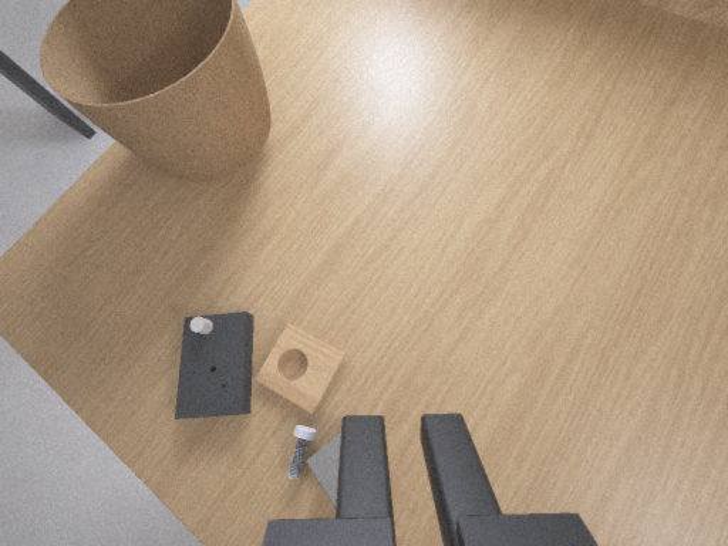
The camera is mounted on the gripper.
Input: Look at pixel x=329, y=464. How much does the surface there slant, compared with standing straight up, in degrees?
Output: 90
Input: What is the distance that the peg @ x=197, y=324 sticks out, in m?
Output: 0.018
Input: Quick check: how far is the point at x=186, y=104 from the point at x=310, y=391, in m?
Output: 0.327
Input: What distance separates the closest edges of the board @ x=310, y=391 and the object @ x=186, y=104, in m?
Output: 0.229
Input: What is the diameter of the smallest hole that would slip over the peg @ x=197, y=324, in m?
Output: 0.017
